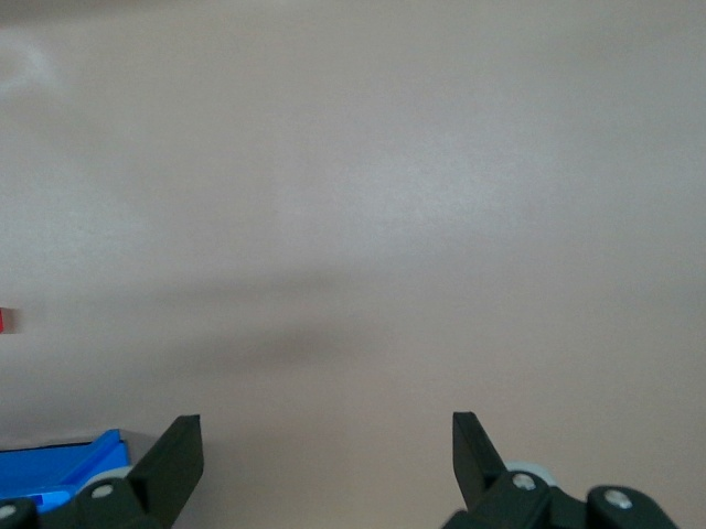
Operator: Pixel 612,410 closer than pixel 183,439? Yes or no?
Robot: no
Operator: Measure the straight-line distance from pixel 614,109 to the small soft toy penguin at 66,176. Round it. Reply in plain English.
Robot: I don't see a small soft toy penguin.
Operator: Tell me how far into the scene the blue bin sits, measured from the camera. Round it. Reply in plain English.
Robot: The camera is 54 cm from the blue bin.
